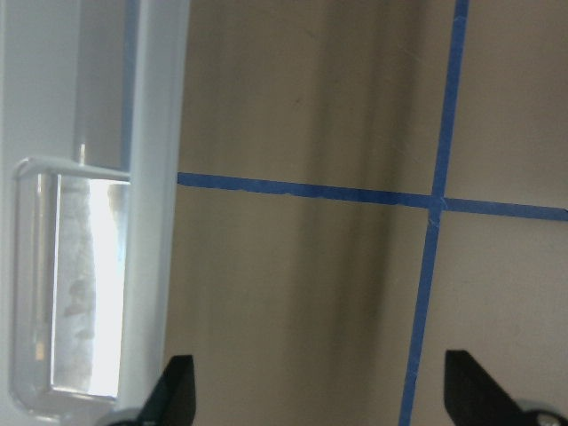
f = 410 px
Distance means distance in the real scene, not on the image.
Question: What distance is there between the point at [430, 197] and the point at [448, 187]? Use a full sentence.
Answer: The distance separating the point at [430, 197] and the point at [448, 187] is roughly 0.015 meters.

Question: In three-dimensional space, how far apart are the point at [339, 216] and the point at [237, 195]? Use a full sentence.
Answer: Between the point at [339, 216] and the point at [237, 195], the distance is 0.081 meters.

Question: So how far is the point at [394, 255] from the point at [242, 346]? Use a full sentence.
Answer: The distance from the point at [394, 255] to the point at [242, 346] is 0.142 meters.

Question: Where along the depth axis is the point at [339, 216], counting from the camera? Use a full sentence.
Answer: The z-distance from the camera to the point at [339, 216] is 0.320 meters.

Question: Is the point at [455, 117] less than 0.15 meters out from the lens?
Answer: Nope

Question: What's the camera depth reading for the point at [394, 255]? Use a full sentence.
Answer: The depth of the point at [394, 255] is 0.325 meters.

